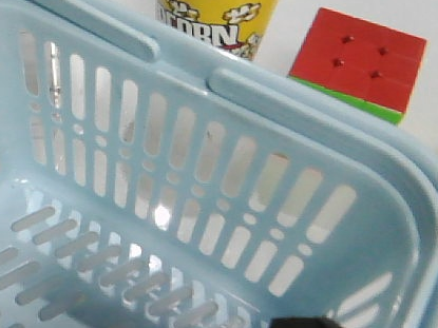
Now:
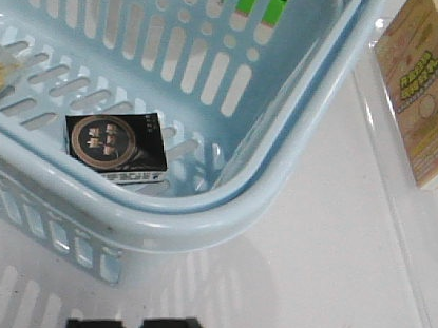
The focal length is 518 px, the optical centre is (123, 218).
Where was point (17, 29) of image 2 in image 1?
[43, 193]
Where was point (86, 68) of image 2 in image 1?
[116, 234]
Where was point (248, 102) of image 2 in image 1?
[301, 291]
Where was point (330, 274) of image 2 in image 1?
out of view
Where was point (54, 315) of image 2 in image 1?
out of view
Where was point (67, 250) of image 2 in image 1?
out of view
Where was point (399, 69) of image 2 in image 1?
out of view
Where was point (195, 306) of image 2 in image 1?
out of view
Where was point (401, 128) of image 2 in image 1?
out of view
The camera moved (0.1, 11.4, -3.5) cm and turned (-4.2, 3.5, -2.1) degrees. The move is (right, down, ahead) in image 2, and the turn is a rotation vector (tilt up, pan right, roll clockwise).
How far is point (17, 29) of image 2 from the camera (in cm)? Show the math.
Match in image 1: (43, 193)
Lens distortion: small
Corrected for the turn = (43, 193) rotated by (4.2, -3.5, 2.1) degrees = (11, 151)
Disparity in y = 151 - 29 = 122 px
Pixels from centre = 151 - 218 = -67 px
Depth = (focal length * move down - pixels from centre * move ahead) / disparity = (518 * 11.4 - (-67) * (-3.5)) / 122 = (5905.2 - 234.5) / 122 = 5670.7 / 122 = 46.5 cm
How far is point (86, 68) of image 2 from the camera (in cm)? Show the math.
Match in image 1: (116, 234)
Lens distortion: small
Corrected for the turn = (116, 234) rotated by (4.2, -3.5, 2.1) degrees = (84, 195)
Disparity in y = 195 - 68 = 127 px
Pixels from centre = 195 - 218 = -23 px
Depth = (focal length * move down - pixels from centre * move ahead) / disparity = (518 * 11.4 - (-23) * (-3.5)) / 127 = (5905.2 - 80.5) / 127 = 5824.7 / 127 = 45.9 cm
